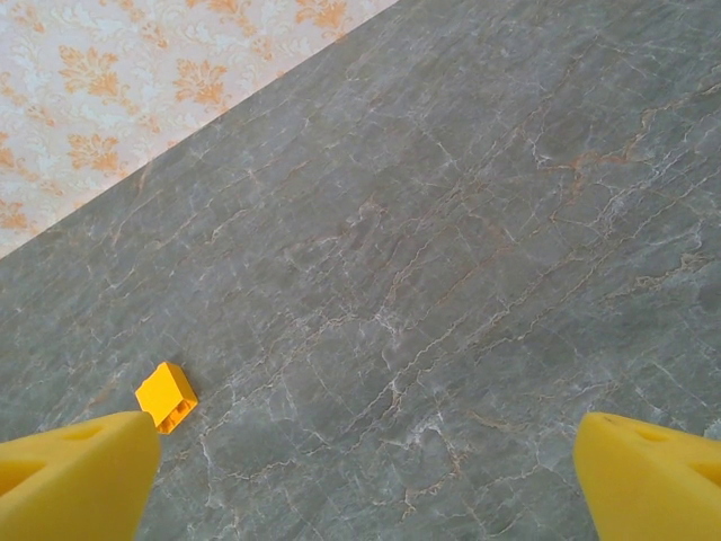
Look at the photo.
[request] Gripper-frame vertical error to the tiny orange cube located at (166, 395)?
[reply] 14.0cm down
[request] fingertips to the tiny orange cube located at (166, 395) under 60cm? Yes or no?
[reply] yes
